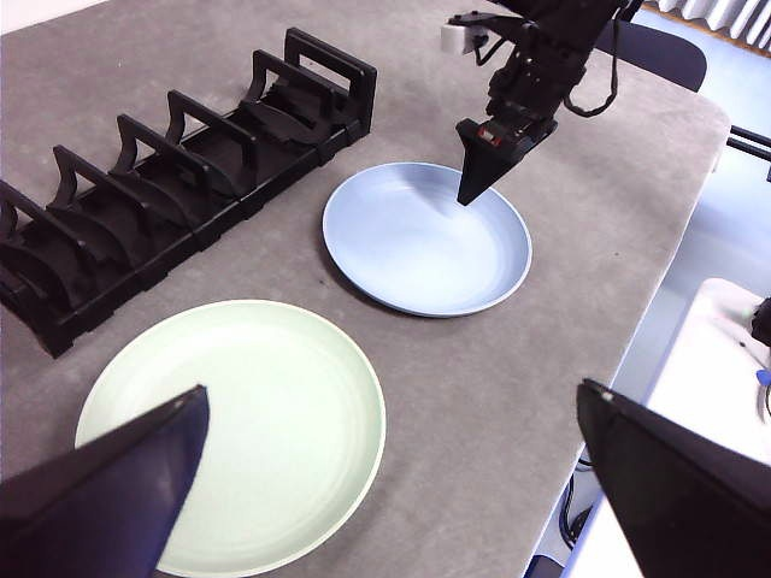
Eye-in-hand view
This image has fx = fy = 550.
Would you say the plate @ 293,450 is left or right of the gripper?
Left.
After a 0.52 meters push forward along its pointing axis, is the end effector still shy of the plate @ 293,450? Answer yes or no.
No.
